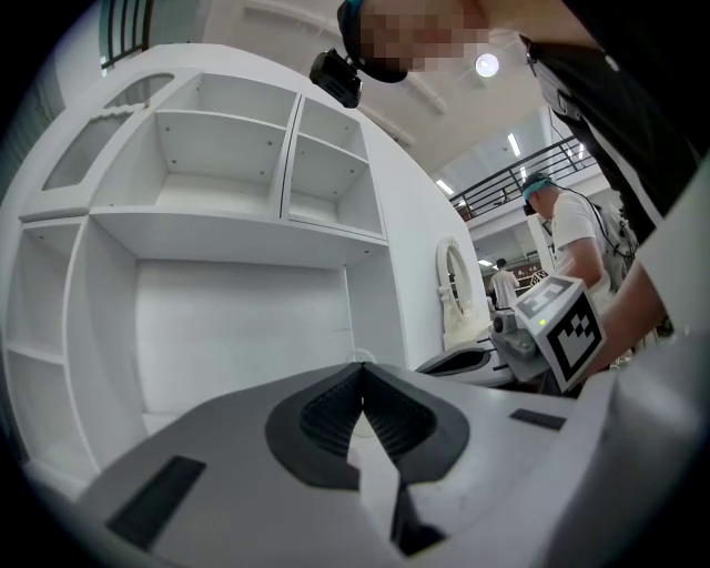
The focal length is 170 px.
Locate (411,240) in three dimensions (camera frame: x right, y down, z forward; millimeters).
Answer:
(330, -269, 1021)

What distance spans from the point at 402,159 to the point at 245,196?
1.466 meters

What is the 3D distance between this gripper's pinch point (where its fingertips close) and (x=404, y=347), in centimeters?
33.2

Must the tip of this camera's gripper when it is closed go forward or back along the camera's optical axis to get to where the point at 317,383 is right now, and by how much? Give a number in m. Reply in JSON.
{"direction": "back", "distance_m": 0.033}

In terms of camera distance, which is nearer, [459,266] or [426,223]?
[426,223]

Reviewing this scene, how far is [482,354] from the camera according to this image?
15.4cm

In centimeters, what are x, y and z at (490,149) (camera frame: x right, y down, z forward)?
(295.8, -299.8, 255.5)

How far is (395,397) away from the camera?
71 mm

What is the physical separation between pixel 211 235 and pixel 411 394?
1.366ft

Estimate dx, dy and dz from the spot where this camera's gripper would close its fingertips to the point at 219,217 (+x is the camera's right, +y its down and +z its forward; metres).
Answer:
(-0.252, -0.166, 0.121)

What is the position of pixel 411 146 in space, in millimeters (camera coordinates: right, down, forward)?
(1214, -3174, 3190)

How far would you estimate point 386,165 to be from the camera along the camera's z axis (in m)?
1.109

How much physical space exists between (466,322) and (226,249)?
142.1cm

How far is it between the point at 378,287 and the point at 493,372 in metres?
0.382

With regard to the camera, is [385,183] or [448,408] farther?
[385,183]

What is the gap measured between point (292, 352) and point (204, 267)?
0.370 m

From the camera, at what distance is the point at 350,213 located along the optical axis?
0.602m

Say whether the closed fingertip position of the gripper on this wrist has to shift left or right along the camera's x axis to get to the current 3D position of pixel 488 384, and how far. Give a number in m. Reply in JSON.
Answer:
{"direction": "right", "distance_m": 0.105}

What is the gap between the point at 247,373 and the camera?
0.392 meters

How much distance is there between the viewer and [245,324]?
426mm

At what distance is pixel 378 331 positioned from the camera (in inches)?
19.05

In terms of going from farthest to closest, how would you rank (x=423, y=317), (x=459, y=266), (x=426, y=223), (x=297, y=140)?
(x=459, y=266) > (x=426, y=223) > (x=423, y=317) > (x=297, y=140)

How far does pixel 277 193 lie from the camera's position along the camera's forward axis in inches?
11.70

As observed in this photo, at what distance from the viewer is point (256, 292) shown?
46.6cm

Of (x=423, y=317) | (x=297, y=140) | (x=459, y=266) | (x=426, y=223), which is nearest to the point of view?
(x=297, y=140)

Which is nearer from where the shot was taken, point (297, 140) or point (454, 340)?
point (297, 140)

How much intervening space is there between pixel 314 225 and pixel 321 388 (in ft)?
1.057
